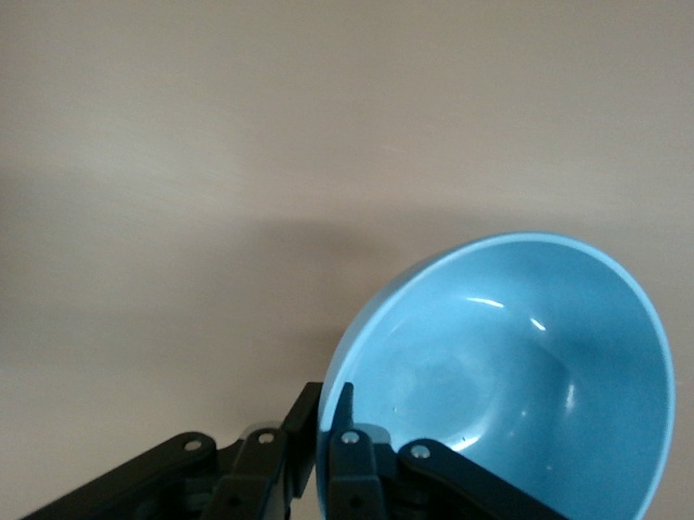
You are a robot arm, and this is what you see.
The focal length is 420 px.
How much distance separates the camera from the spot at (116, 190), in millimeters? Just the number.
228
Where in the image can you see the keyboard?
not in this picture
What depth would a depth sensor at the camera report for the blue bowl at (521, 358), in millimeters? Just the number.
183
Which is further off, the spot at (315, 401) or the spot at (137, 142)?
spot at (137, 142)
